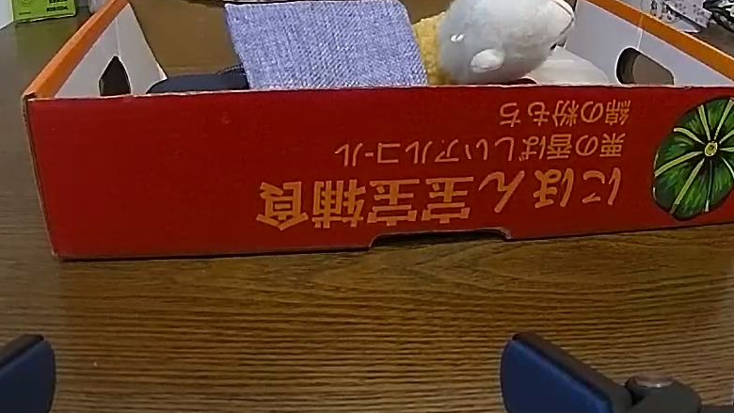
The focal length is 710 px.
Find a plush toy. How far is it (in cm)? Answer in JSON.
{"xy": [502, 27], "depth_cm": 31.1}
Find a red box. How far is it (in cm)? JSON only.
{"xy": [141, 171], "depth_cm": 26.7}
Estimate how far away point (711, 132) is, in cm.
26.9
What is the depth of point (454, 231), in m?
0.287
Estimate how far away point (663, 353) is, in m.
0.219
